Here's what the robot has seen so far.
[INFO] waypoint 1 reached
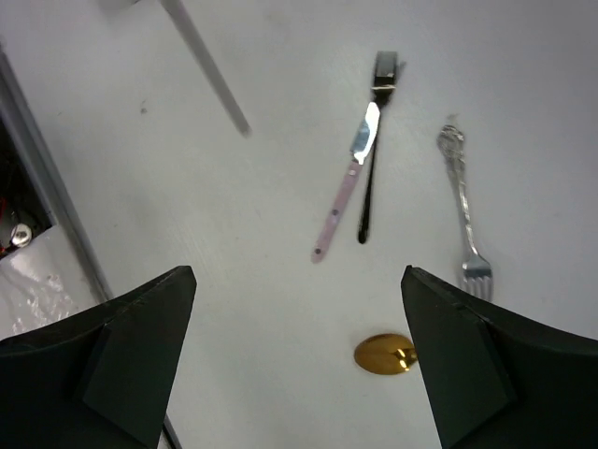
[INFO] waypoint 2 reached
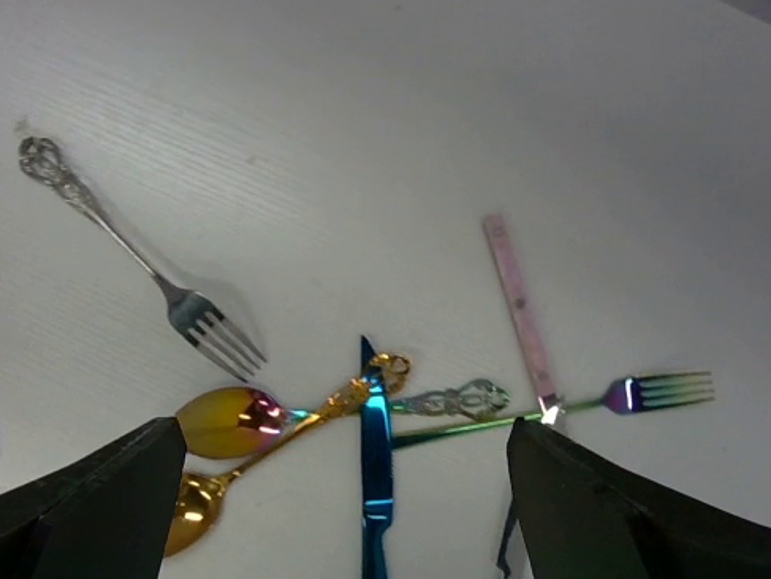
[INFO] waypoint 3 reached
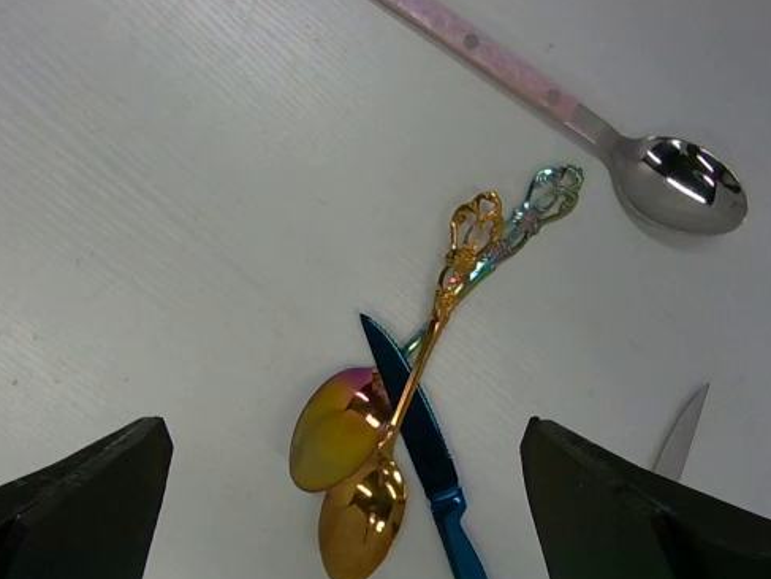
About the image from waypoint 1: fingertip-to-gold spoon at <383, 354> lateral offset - 8.7 cm right.
